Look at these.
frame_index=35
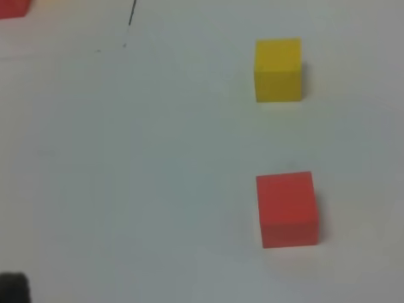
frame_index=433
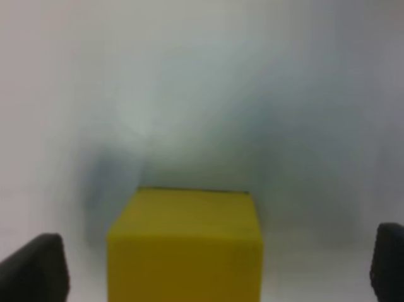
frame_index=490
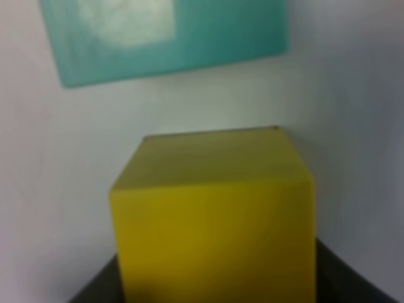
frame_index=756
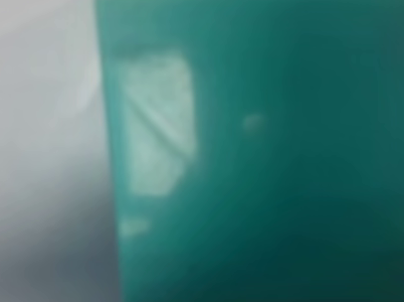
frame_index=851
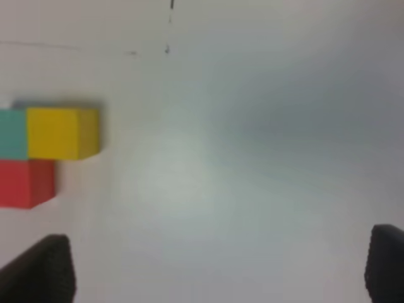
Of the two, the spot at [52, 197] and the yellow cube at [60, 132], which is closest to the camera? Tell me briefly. The yellow cube at [60, 132] is in front.
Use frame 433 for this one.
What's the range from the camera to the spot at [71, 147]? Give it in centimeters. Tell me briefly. Around 13.2 cm.
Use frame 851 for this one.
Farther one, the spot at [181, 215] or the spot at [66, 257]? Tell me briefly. Looks like the spot at [181, 215].
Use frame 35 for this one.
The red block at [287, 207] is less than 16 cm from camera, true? no
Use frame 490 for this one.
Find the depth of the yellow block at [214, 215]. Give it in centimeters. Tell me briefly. The depth is 7.9 cm.
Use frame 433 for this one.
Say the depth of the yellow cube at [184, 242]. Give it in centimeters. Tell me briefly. I'd estimate 9.0 cm.
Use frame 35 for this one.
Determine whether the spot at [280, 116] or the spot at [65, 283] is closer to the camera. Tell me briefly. Closer: the spot at [65, 283]
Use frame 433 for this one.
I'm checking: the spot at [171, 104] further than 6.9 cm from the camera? yes
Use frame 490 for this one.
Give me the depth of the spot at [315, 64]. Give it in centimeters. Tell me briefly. I'd say 10.5 cm.
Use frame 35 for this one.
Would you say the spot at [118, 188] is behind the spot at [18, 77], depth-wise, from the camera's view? no
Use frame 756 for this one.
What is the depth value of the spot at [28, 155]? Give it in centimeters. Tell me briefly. Maybe 11.6 cm.
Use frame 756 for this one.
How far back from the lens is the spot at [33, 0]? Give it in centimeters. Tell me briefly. Its depth is about 11.0 cm.
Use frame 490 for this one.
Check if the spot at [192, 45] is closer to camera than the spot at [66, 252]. yes
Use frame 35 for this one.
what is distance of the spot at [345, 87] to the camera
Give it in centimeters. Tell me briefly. 48.4 cm or so.
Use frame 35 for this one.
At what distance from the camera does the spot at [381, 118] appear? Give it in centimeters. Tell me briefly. Close to 45.7 cm.
